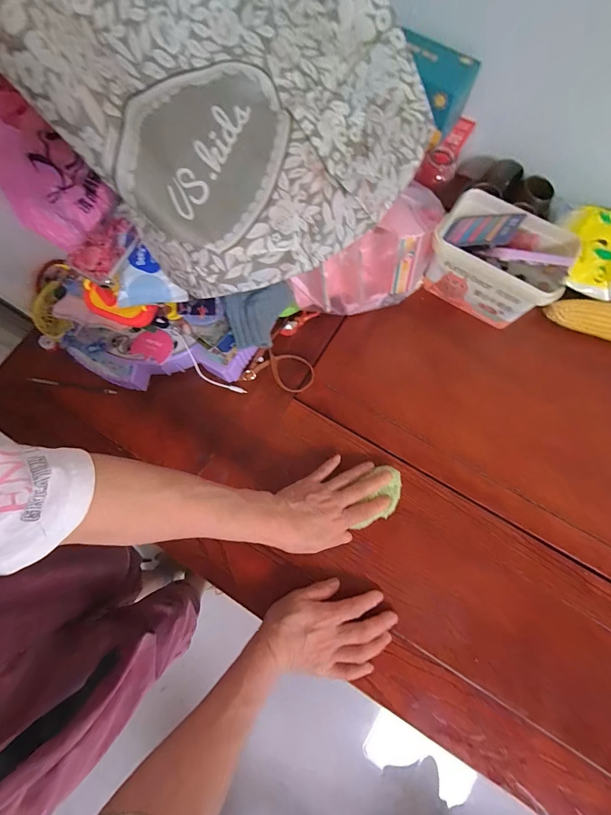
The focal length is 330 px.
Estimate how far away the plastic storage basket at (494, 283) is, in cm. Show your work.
Edges: (435, 231), (564, 291)
True span ≈ 20.2 cm
Span in the image = √((564 − 435)² + (291 − 231)²) = 142 px
Distance = focal length × true span ÷ span in the image = 330 × 20.2 ÷ 142 = 46.9 cm
